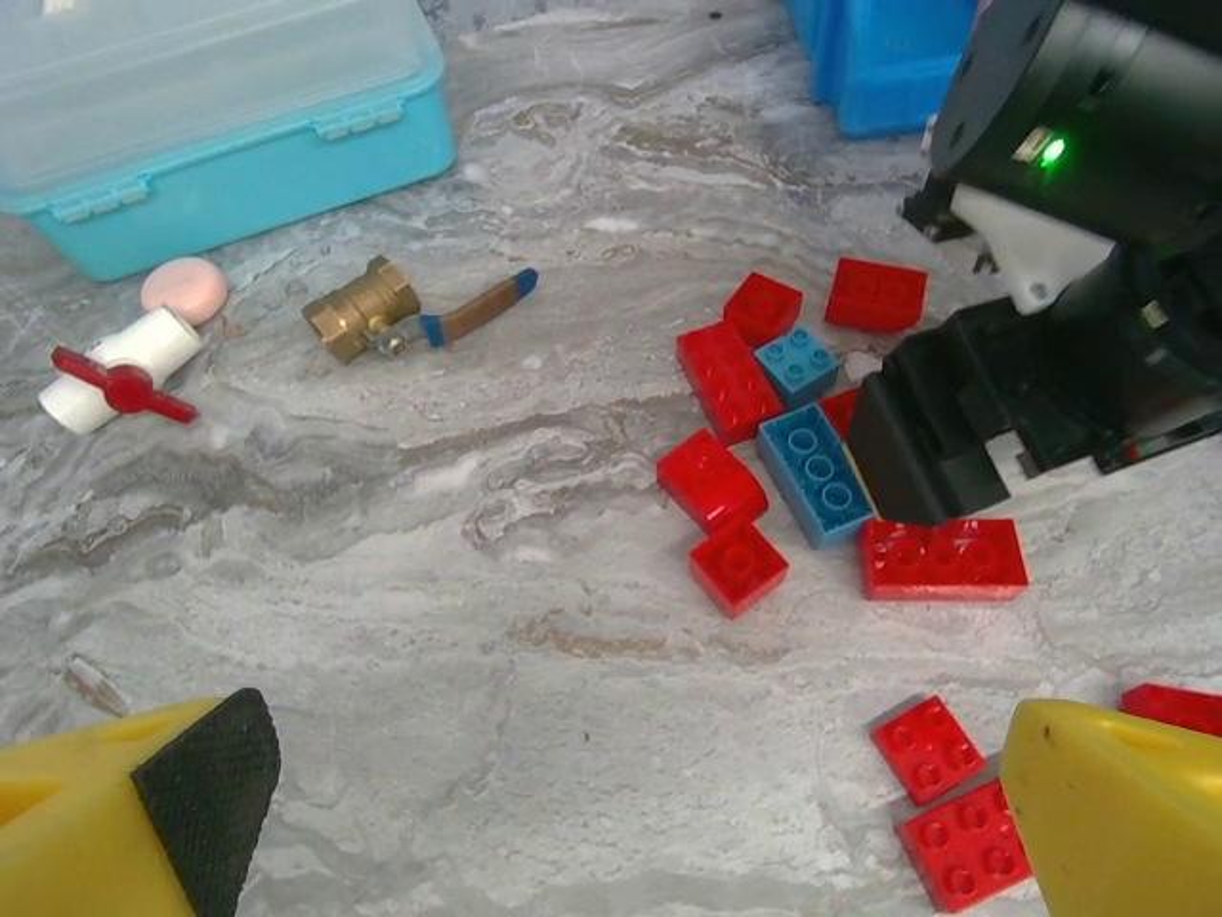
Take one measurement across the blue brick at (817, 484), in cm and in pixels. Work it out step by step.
True size ≈ 6.6 cm
Edge pixels: (783, 415), (845, 540)
Size in pixels = √((845 − 783)² + (540 − 415)²) = 140 px
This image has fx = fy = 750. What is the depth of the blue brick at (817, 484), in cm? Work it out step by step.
Depth = focal length × true size / size in pixels = 750 × 6.6 / 140 = 35.4 cm
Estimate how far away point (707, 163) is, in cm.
49.2
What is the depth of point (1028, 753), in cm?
8.7
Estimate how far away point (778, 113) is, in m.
0.51
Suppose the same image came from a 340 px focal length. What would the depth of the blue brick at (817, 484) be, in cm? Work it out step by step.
Depth = focal length × true size / size in pixels = 340 × 6.6 / 140 = 16.0 cm
